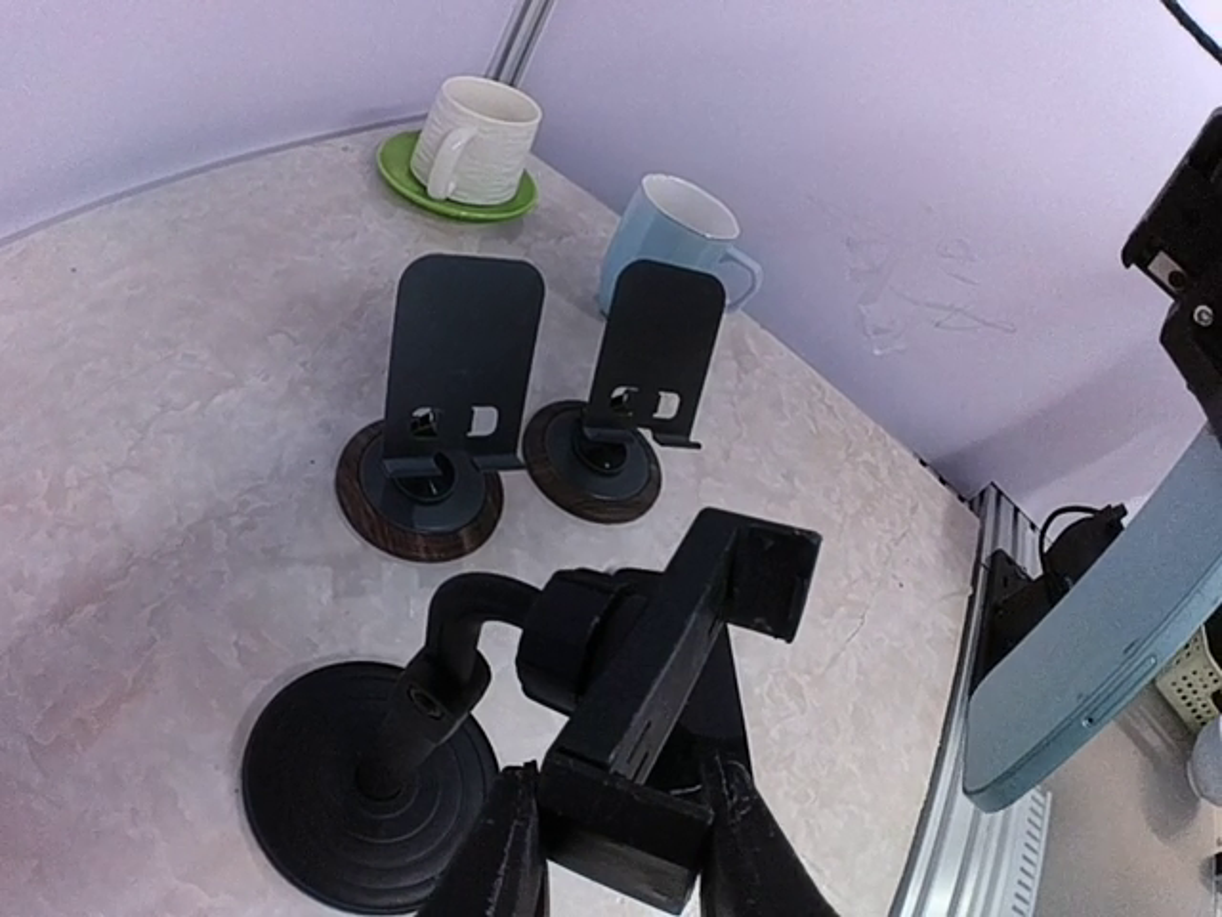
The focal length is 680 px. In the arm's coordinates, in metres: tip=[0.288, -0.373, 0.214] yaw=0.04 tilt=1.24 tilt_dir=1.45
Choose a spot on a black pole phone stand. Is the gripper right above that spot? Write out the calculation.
Black pole phone stand: at (592, 463)
Going straight down, the gripper lands at: (416, 892)
Offset right in the picture ~ 0.074 m
Offset up in the picture ~ 0.254 m
Picture right, in the arm's axes = (cos(yaw), sin(yaw)) = (cos(0.04), sin(0.04)) = (0.999, 0.040)
Picture up, in the arm's axes = (-sin(yaw), cos(yaw)) = (-0.040, 0.999)
Move = offset right * picture right + offset up * picture up = 0.074 * (0.999, 0.040) + 0.254 * (-0.040, 0.999) = (0.064, 0.257) m
Target = tip + move = (0.288, -0.373) + (0.064, 0.257) = (0.352, -0.116) m
Length of the move = sqrt(0.064**2 + 0.257**2) = 0.265 m
Lined up (within 0.02 m)? 0.265 >= 0.02, so no
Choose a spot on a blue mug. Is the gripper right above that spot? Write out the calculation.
Blue mug: at (676, 224)
Going straight down, the gripper lands at: (416, 892)
Offset right in the picture ~ 0.093 m
Offset up in the picture ~ 0.400 m
Picture right, in the arm's axes = (cos(yaw), sin(yaw)) = (cos(0.04), sin(0.04)) = (0.999, 0.040)
Picture up, in the arm's axes = (-sin(yaw), cos(yaw)) = (-0.040, 0.999)
Move = offset right * picture right + offset up * picture up = 0.093 * (0.999, 0.040) + 0.400 * (-0.040, 0.999) = (0.077, 0.403) m
Target = tip + move = (0.288, -0.373) + (0.077, 0.403) = (0.365, 0.030) m
Length of the move = sqrt(0.077**2 + 0.403**2) = 0.410 m
Lined up (within 0.02 m)? 0.410 >= 0.02, so no
